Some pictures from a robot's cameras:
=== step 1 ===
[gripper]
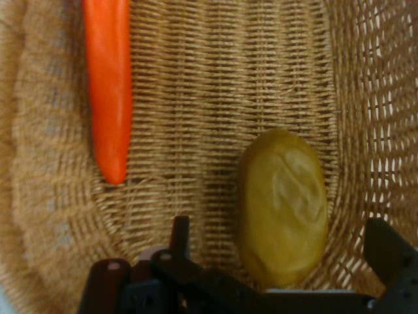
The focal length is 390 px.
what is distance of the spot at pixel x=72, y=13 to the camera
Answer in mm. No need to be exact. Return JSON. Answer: {"estimate_mm": 252}
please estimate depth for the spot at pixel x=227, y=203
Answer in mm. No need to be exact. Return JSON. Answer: {"estimate_mm": 262}
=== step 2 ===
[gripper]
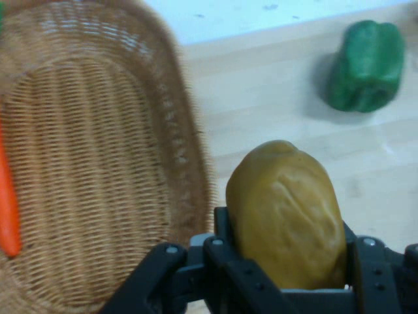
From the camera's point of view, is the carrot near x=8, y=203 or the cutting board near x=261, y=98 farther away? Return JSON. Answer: {"estimate": "cutting board"}
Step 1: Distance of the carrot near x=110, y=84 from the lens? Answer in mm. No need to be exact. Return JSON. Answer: {"estimate_mm": 243}
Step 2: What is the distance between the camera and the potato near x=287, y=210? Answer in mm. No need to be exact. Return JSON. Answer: {"estimate_mm": 139}
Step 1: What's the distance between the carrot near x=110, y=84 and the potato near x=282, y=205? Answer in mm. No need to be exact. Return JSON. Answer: {"estimate_mm": 126}
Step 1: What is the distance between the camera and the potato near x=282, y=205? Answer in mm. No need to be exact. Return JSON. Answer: {"estimate_mm": 224}
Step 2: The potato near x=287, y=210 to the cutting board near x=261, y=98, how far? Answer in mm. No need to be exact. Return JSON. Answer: {"estimate_mm": 302}
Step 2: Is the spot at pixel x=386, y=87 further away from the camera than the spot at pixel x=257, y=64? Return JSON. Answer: {"estimate": false}
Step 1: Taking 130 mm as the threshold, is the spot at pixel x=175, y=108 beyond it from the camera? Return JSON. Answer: {"estimate": true}
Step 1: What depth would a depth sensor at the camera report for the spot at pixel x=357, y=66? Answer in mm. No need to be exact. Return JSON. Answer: {"estimate_mm": 270}
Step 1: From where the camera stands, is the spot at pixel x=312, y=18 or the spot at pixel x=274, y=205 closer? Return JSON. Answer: {"estimate": "spot at pixel x=274, y=205"}
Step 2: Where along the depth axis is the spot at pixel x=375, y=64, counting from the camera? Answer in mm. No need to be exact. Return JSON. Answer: {"estimate_mm": 377}
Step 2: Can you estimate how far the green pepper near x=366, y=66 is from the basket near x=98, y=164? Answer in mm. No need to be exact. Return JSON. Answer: {"estimate_mm": 276}
